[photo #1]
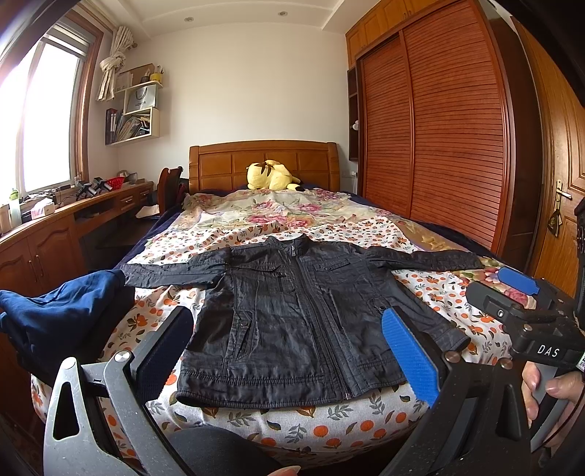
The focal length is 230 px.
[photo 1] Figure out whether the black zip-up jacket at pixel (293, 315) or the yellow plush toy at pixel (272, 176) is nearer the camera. Of the two, the yellow plush toy at pixel (272, 176) and the black zip-up jacket at pixel (293, 315), the one nearest the camera is the black zip-up jacket.
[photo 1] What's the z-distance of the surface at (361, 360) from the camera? Seen from the camera, the surface at (361, 360) lies at a depth of 31.3 centimetres.
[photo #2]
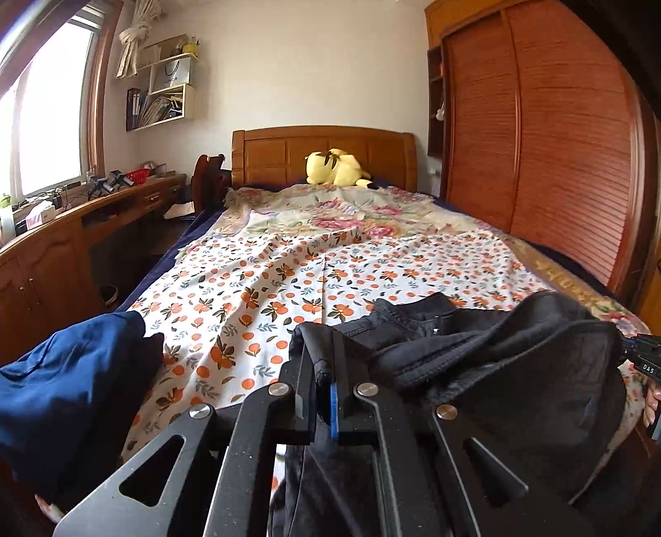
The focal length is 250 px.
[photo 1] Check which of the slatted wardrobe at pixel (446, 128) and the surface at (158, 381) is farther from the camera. Given the slatted wardrobe at pixel (446, 128) and the surface at (158, 381), the farther one from the lens is the slatted wardrobe at pixel (446, 128).
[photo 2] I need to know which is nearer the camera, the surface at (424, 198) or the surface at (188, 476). Between the surface at (188, 476) and the surface at (424, 198), the nearer to the camera turns out to be the surface at (188, 476).
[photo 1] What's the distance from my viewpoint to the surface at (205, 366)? From the lens, the surface at (205, 366) is about 29.3 centimetres away.
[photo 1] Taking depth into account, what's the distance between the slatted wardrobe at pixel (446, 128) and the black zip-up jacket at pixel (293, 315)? The real-world distance between the slatted wardrobe at pixel (446, 128) and the black zip-up jacket at pixel (293, 315) is approximately 115.4 centimetres.
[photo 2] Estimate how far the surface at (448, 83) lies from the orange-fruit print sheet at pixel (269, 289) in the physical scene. The orange-fruit print sheet at pixel (269, 289) and the surface at (448, 83) are 185.7 centimetres apart.
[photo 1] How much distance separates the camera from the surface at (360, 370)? The surface at (360, 370) has a depth from the camera of 29.6 centimetres.
